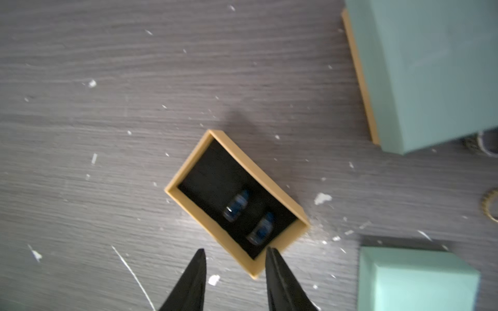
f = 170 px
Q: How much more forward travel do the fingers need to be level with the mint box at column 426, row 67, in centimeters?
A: 2.1 centimeters
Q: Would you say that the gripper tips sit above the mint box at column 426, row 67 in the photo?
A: no
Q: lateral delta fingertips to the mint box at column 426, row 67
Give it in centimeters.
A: 7.9 centimeters right
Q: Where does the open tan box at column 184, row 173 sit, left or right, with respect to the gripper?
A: left
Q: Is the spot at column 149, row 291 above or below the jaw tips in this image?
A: below
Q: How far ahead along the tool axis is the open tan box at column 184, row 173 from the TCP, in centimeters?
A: 4.2 centimeters
